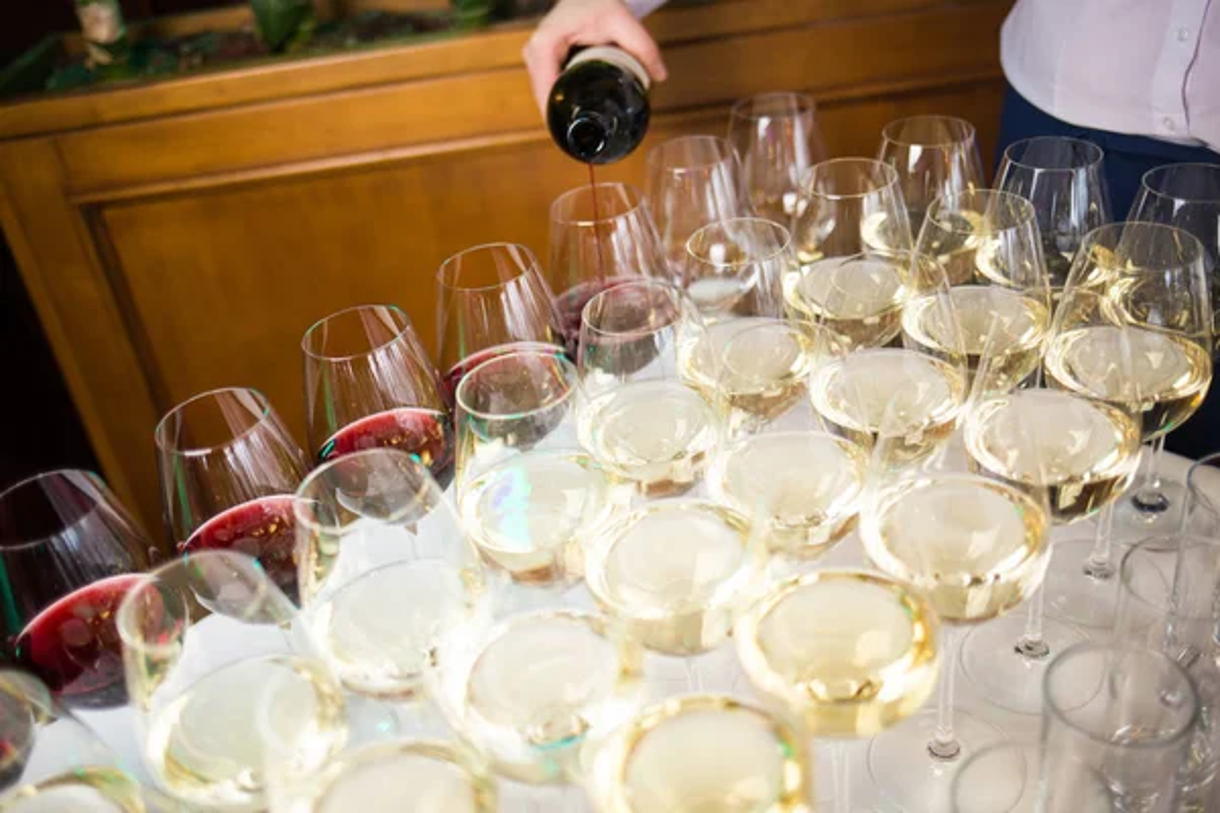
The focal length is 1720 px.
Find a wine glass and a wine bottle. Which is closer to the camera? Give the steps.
Wine glass: at (958, 582), depth ≈ 76.1 cm
Wine bottle: at (598, 106), depth ≈ 114.0 cm
Depths: 76.1 < 114.0
Answer: wine glass
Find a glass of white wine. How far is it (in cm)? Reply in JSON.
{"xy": [1127, 368], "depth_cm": 84.9}
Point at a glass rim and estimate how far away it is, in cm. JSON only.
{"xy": [1129, 651], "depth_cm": 72.8}
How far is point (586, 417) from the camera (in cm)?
88.6
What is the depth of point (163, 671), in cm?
74.6
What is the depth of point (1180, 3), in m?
1.131
